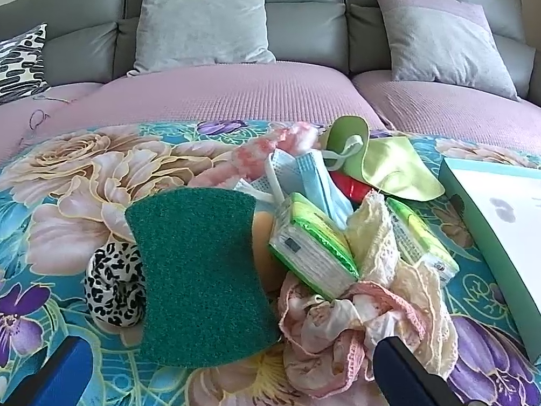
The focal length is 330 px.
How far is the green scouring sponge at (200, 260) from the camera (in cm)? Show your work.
True size ~ 9.8 cm
Edge pixels: (193, 188), (212, 366)
Apparent size = sqrt((212 - 193)**2 + (366 - 188)**2) = 179 px
Distance from the camera = focal length * true size / apparent size = 330 * 9.8 / 179 = 18.1 cm
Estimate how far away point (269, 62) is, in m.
0.78
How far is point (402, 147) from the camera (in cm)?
29.5
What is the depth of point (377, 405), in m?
0.15
